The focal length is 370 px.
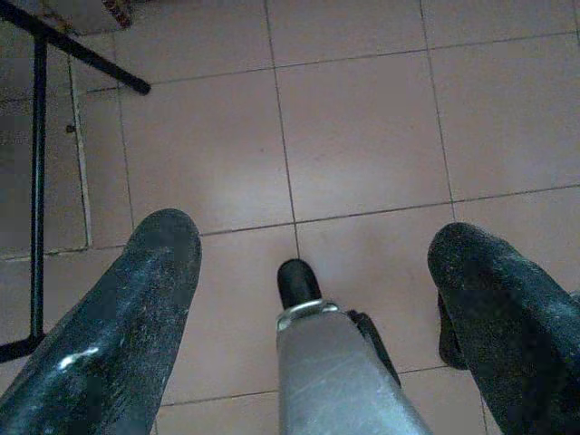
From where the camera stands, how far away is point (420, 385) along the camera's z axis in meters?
0.649

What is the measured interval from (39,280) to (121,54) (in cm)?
42.9

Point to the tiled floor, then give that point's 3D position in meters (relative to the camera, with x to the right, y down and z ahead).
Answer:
[362, 136], at (0.127, -0.148, 0.672)

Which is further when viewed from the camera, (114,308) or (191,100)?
(191,100)

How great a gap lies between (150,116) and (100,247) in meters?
0.255

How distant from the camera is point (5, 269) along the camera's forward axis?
2.135 feet

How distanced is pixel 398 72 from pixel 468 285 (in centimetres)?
68.0

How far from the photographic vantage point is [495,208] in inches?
26.39

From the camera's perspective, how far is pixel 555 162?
2.224 ft

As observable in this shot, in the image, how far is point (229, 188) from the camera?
66.5cm

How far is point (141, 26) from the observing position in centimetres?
66.3

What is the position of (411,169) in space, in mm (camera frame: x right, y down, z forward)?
(216, -89, 670)

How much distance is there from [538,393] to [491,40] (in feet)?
2.604

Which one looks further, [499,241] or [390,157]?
[390,157]

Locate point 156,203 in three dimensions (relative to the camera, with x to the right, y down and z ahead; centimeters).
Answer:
(-24.8, -2.5, 66.2)

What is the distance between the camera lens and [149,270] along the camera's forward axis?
69mm

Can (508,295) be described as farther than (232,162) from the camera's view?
No

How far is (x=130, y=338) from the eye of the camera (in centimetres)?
6.0
